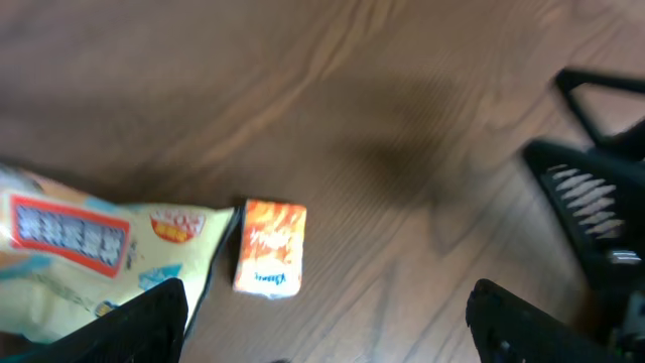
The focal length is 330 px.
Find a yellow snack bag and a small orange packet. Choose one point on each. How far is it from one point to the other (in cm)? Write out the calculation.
Yellow snack bag: at (91, 251), depth ~ 22.5 cm
Small orange packet: at (269, 263), depth ~ 26.0 cm
Offset across the image ~ 12.0 cm
Depth offset = 26.0 - 22.5 = 3.5 cm
Total distance = sqrt(offset across the image**2 + depth offset**2) = sqrt(12.0**2 + 3.5**2) = 12.5 cm
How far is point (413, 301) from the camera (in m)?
0.30
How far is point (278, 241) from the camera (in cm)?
26.7
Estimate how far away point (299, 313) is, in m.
0.28
